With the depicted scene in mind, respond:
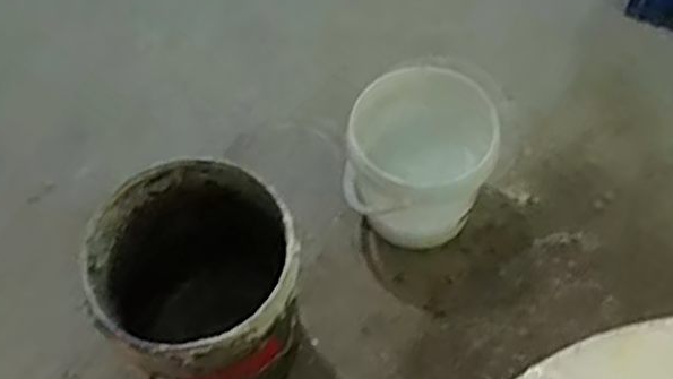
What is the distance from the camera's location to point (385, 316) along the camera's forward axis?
1.526 meters

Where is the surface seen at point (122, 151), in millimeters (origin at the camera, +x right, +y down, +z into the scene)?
(-469, -84, 1769)

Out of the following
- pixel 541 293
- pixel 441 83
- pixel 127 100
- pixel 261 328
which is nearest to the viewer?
pixel 261 328

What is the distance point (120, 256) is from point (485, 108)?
0.669 m

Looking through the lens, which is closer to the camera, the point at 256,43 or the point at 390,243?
the point at 390,243

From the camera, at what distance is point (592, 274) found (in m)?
1.592

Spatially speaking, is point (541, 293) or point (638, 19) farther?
point (638, 19)

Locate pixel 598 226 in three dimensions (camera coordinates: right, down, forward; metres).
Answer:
(0.529, 0.075, 1.636)

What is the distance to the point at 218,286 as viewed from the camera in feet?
4.908

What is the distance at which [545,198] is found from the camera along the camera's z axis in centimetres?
167.5

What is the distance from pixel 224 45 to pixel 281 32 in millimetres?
144

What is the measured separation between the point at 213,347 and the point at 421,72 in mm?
627

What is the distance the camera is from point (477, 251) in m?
1.627

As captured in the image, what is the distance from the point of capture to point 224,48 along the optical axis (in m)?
1.906

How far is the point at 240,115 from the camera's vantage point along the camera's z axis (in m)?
1.820

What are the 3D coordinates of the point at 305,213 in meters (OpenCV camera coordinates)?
(-0.069, 0.054, 1.826)

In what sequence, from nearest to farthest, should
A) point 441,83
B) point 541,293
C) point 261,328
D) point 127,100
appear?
point 261,328, point 441,83, point 541,293, point 127,100

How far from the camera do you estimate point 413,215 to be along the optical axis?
144.3 centimetres

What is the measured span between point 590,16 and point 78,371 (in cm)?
140.5

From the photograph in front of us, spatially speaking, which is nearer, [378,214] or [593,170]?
[378,214]

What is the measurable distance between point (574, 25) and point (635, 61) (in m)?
0.173

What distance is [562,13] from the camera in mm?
1976

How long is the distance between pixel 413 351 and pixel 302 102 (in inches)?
25.82
